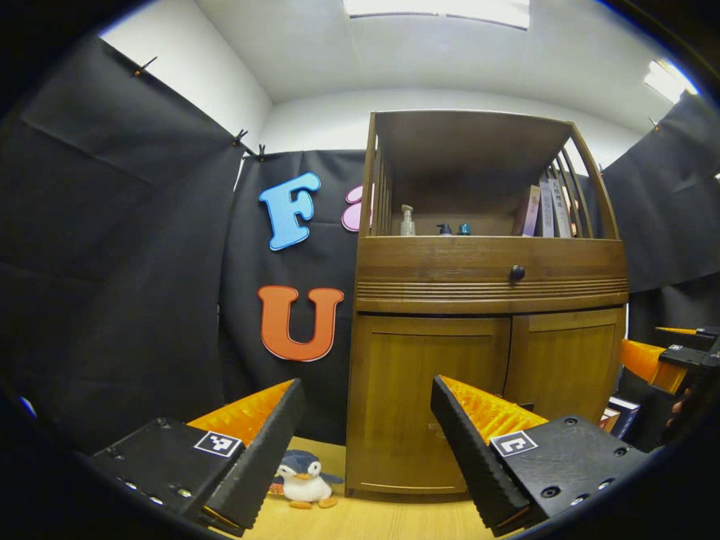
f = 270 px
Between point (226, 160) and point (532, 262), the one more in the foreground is point (532, 262).
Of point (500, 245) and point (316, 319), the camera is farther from point (316, 319).
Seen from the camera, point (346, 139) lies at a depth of 154.7 cm.
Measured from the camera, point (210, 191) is 77.7 cm away.
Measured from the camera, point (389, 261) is 42.0 cm away.
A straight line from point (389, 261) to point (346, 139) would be 149.5 cm long.
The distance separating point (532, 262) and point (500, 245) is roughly 6.4 cm.
